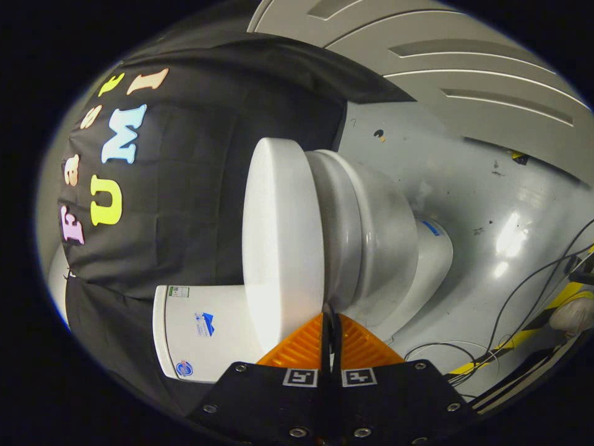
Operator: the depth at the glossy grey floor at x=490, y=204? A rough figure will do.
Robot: Roughly 12 inches.
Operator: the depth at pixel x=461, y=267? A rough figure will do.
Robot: Roughly 14 inches.
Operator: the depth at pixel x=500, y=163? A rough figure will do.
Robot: Roughly 11 inches.
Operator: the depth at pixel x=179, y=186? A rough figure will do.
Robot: Roughly 36 inches.
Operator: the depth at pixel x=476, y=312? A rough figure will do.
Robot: Roughly 11 inches.
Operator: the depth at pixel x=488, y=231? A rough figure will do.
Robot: Roughly 12 inches.
